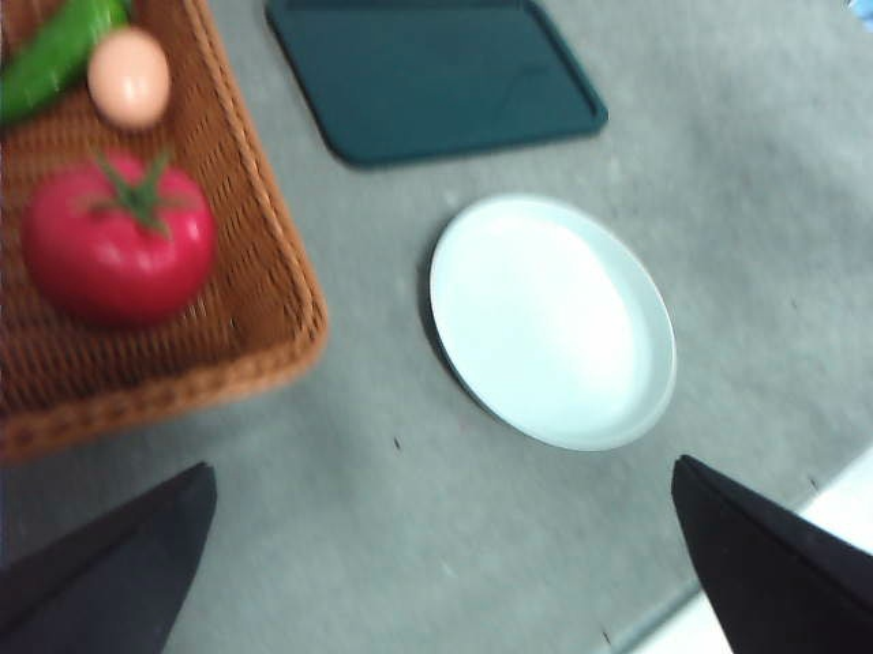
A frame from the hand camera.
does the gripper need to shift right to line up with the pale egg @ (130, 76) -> no
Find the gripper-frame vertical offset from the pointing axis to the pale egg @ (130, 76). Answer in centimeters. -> 8 centimeters up
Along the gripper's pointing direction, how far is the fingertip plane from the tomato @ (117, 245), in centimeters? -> 16 centimeters
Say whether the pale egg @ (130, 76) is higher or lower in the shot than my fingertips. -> higher
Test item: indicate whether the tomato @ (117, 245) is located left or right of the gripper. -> left
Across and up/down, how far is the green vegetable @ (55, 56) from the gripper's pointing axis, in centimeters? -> 22 centimeters to the left, 9 centimeters up
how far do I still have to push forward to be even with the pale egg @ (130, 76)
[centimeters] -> 27 centimeters
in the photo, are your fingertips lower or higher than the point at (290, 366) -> lower
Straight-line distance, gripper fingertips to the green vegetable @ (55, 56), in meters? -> 0.36 meters
